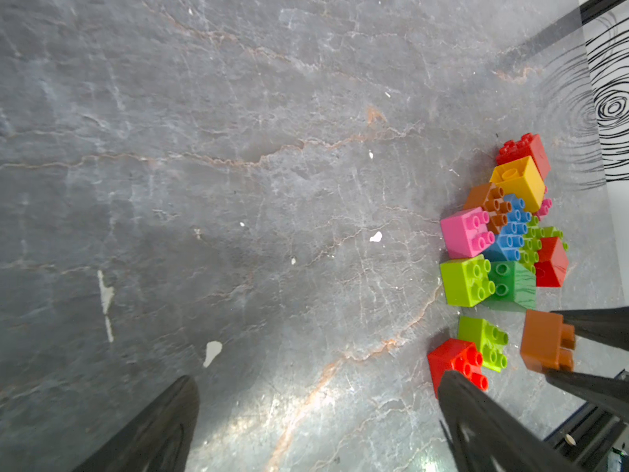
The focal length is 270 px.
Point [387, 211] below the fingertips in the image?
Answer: No
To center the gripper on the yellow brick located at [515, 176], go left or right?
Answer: Right
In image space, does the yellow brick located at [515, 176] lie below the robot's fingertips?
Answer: No
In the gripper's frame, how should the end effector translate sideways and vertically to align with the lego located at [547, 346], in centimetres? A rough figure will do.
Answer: Right by 15 centimetres / down by 5 centimetres
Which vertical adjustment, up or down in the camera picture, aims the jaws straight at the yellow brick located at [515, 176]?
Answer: Up
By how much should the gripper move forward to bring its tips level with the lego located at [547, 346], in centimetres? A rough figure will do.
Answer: 6 centimetres
